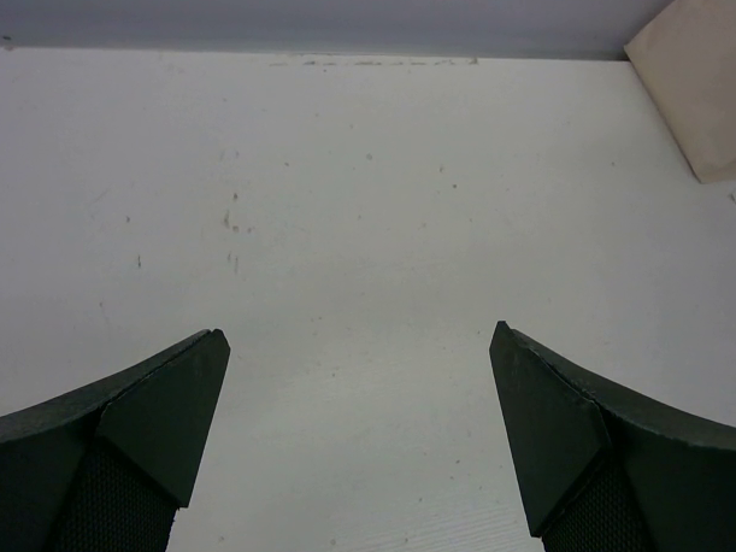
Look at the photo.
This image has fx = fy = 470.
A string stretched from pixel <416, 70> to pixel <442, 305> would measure 333 mm.
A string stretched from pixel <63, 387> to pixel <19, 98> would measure 317 mm.
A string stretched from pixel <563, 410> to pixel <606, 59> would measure 828 mm.
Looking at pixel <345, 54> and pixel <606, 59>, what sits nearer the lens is pixel <345, 54>.
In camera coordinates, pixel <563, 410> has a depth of 96 mm.
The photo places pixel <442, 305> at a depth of 508 mm.
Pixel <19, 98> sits 503 mm from the camera.
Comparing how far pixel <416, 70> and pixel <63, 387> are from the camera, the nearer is pixel <63, 387>.
